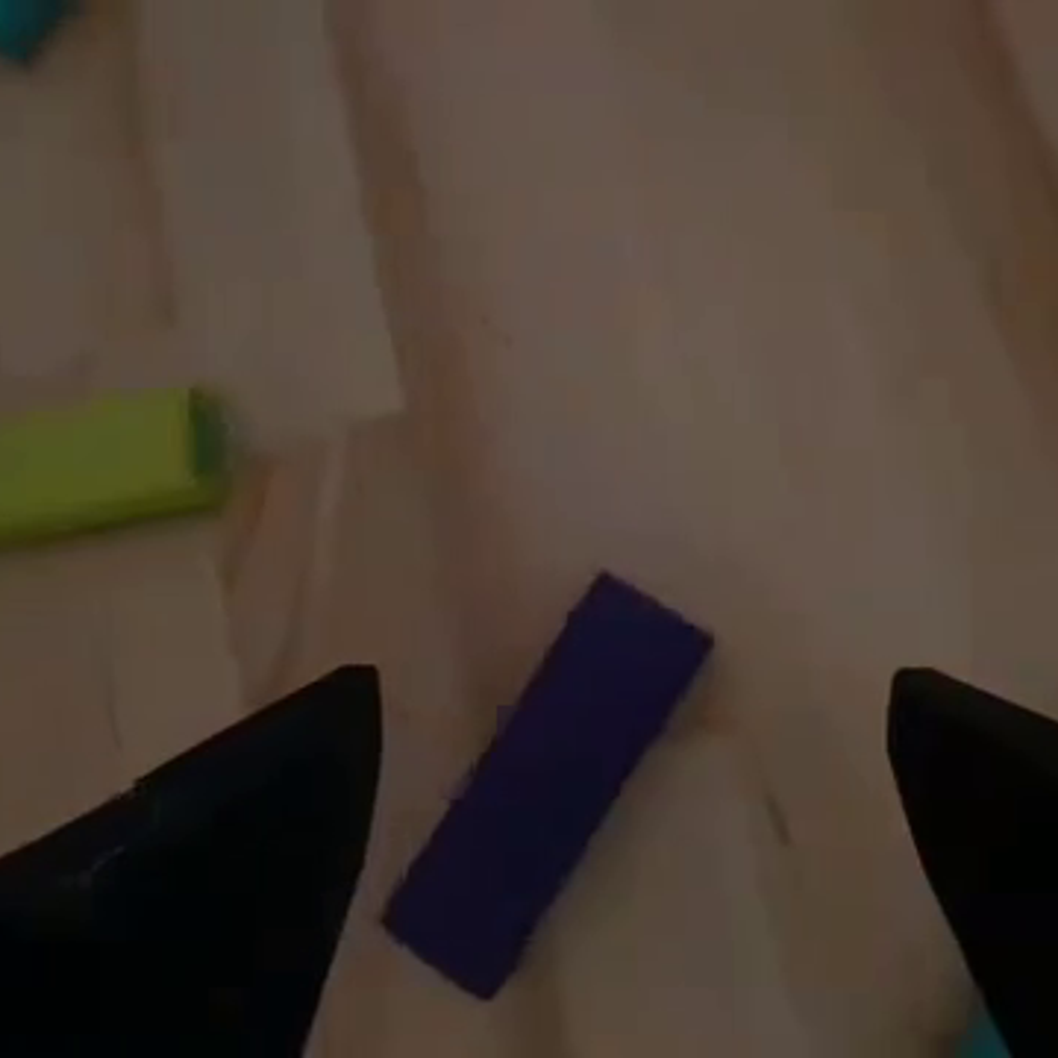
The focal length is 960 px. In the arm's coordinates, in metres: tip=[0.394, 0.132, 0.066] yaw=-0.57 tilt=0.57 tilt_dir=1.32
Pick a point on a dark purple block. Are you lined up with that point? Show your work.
Dark purple block: pixel (548, 780)
Spot straight below the gripper: (683, 699)
Error right in the image ≈ -0.024 m
Error up in the image ≈ -0.014 m
Image right, in the arm's axes = (cos(yaw), sin(yaw)) = (cos(-0.57), sin(-0.57)) = (0.842, -0.540)
Image up, in the arm's axes = (-sin(yaw), cos(yaw)) = (0.540, 0.842)
Move = error right · image right + error up · image up = -0.024 · (0.842, -0.540) + (-0.014) · (0.540, 0.842) = (-0.028, 0.001) m
Target = tip + move = (0.394, 0.132) + (-0.028, 0.001) = (0.366, 0.133) m
Distance to move = √((-0.028)² + 0.001²) = 0.028 m
Lined up (within 0.02 m)? 0.028 ≥ 0.02, so no
